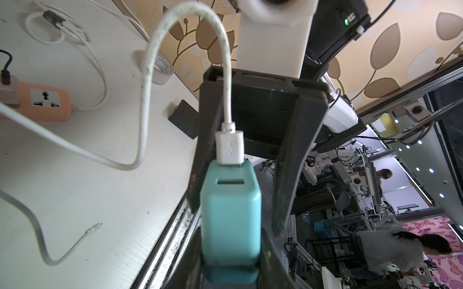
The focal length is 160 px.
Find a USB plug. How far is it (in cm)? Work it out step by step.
Location: (229, 147)
Endpoints: (215, 144), (244, 143)
Apparent span = sqrt((244 - 215)^2 + (144 - 143)^2) = 29 px
Real span: about 1.7 cm
Depth = focal length * real span / apparent span = 160 * 1.7 / 29 = 9.4 cm
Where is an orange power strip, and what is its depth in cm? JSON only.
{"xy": [50, 105], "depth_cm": 28.1}
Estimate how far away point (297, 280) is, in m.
0.570
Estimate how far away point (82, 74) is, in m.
0.370
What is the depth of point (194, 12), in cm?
6.8
